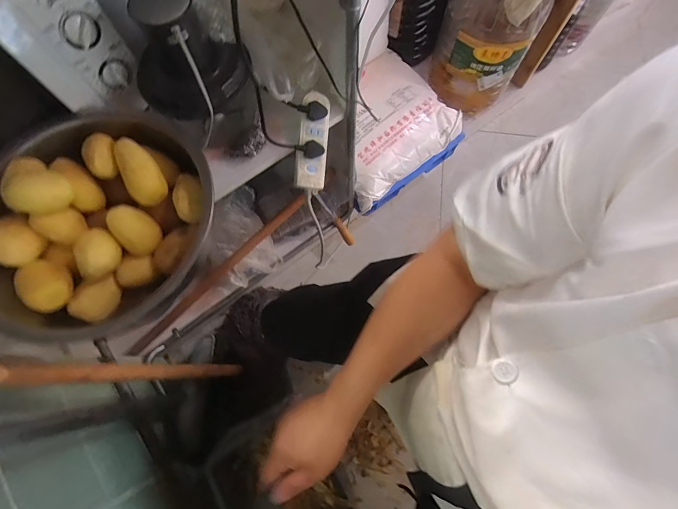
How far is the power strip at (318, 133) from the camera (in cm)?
60.6
